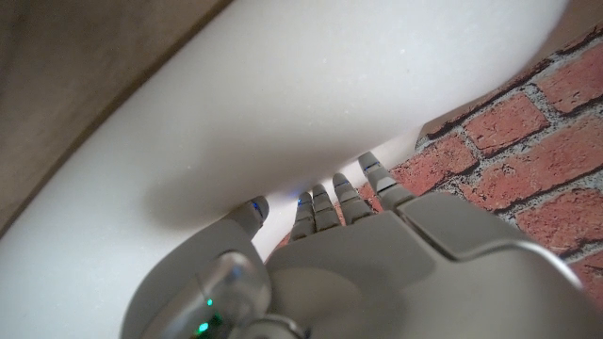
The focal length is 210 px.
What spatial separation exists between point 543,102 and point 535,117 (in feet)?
0.071

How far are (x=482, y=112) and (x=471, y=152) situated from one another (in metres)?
0.059

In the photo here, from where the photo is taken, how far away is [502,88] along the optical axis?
1.034ft

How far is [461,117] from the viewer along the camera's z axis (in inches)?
13.03

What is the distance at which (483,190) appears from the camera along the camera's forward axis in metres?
0.309

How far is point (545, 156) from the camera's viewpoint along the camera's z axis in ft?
0.944

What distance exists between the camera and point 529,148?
29.6cm

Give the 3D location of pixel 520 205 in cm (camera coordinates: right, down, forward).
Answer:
(31.1, 3.9, 29.2)

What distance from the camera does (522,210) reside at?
0.290 metres

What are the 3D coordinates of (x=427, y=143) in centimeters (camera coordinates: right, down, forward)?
(21.4, -4.8, 34.5)

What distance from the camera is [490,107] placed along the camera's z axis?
31.9cm

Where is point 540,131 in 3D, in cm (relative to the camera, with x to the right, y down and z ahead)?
(34.0, -5.6, 29.3)

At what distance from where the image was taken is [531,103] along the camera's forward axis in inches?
11.84

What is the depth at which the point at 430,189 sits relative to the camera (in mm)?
334
